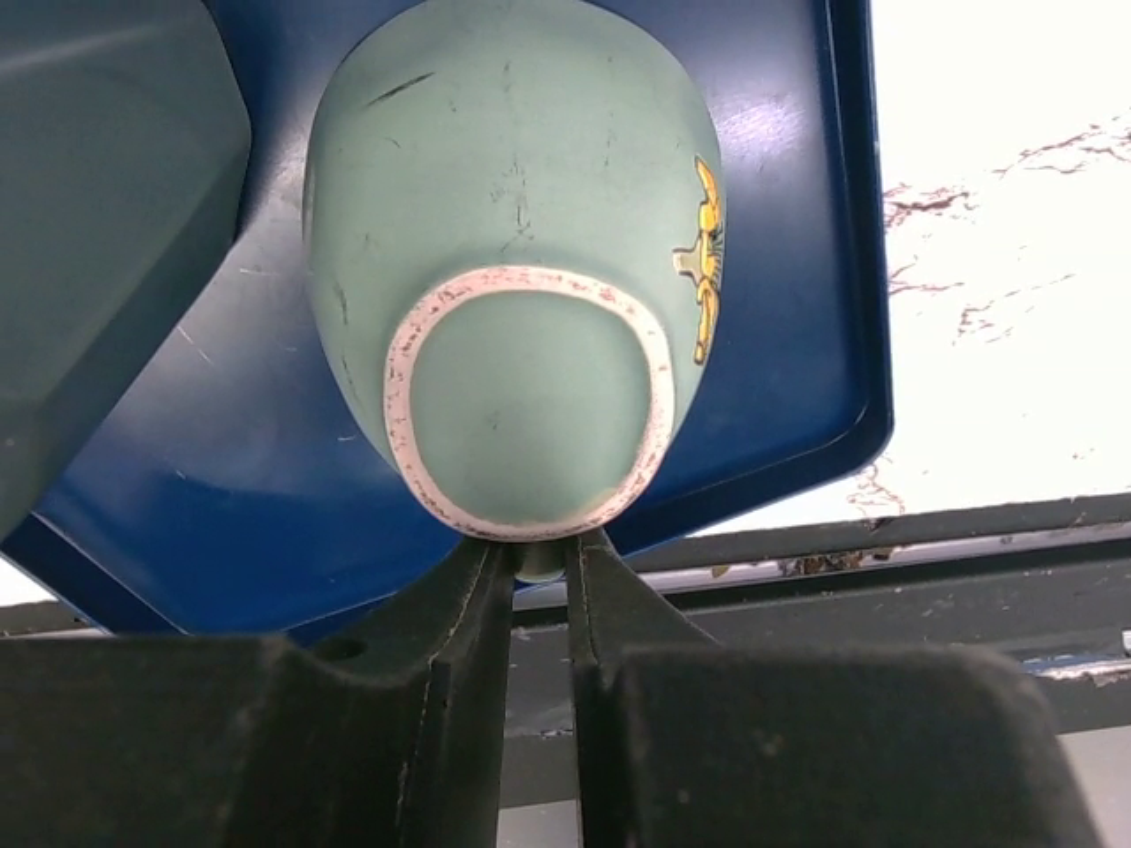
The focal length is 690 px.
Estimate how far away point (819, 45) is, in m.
0.125
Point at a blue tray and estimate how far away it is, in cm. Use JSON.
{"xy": [230, 502], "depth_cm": 17.9}
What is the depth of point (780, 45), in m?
0.125
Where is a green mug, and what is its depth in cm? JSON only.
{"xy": [513, 198], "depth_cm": 9.1}
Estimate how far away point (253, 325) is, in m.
0.149
